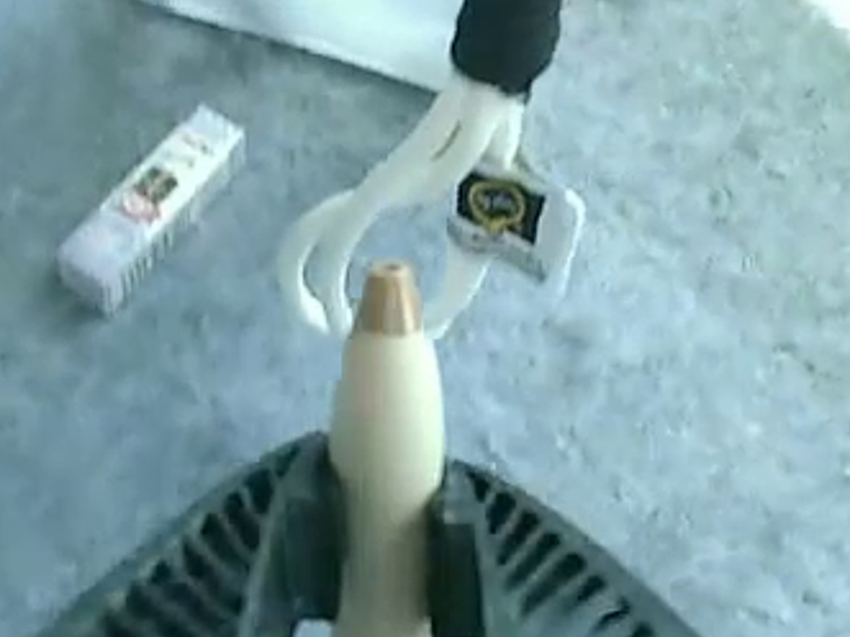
1. Based on this photo, what's the distance between the eraser near column 147, row 204 and the beige pencil near column 378, row 512? Round it. Spell it out.
eighteen centimetres
2. how long is the eraser near column 147, row 204 actually, not in the image
Round it. Spell it out.
six centimetres
3. From where this photo was taken, how far away is the beige pencil near column 378, row 512? Round it. Spell it out.
twelve centimetres
4. Can you estimate how wide the eraser near column 147, row 204 actually is? Round it. Spell it out.
two centimetres
